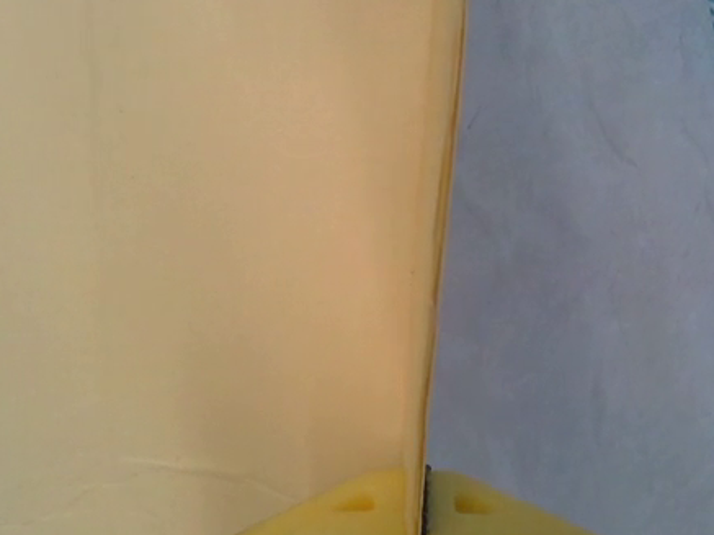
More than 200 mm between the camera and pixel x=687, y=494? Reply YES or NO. YES
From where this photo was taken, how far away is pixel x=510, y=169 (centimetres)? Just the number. 39.7
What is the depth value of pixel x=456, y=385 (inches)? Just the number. 14.2
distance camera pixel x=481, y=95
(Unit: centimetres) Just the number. 39.7
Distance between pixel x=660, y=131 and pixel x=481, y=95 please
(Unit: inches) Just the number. 6.3
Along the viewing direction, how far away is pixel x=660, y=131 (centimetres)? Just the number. 45.9
